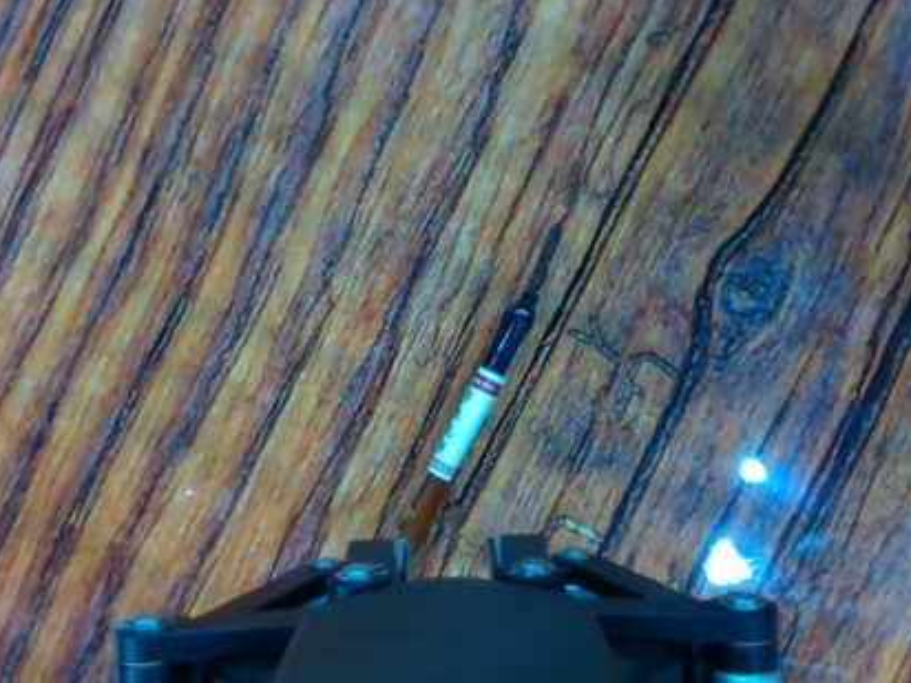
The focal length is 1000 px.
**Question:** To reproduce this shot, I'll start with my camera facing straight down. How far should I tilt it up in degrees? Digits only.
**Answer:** 1

